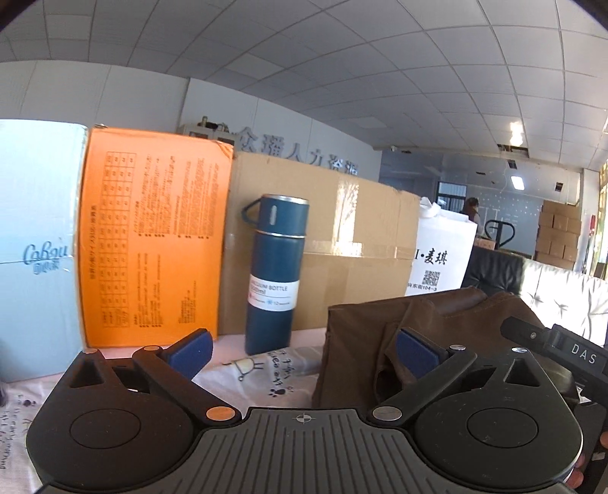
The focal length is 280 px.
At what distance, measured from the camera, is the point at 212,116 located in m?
3.469

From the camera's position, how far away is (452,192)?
5356 millimetres

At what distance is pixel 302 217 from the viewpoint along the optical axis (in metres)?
0.349

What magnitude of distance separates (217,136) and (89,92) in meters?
1.936

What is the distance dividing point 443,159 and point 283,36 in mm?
4214

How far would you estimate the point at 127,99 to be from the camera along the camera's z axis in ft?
8.817

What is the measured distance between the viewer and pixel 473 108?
2.707 meters

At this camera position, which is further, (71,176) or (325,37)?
(325,37)

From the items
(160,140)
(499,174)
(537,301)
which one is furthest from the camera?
(499,174)

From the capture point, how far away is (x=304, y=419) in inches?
2.35

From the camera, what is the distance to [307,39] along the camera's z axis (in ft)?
6.965

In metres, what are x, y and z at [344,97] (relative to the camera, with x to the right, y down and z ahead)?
(0.547, -2.295, 3.461)

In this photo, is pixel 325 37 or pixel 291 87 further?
pixel 291 87

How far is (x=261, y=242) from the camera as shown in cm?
34.6

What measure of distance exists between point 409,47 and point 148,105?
3.177 m

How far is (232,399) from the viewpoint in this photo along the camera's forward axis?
268mm

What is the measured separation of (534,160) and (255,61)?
4.512 m

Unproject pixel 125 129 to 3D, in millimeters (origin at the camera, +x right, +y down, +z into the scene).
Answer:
(-218, -161, 268)

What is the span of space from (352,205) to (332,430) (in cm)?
45.7

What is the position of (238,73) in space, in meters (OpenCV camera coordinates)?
(-0.852, -2.432, 3.015)

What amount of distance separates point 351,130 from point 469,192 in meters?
2.823

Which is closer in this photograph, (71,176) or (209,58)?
(71,176)

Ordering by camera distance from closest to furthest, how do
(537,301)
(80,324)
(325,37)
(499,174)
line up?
(80,324) < (537,301) < (325,37) < (499,174)
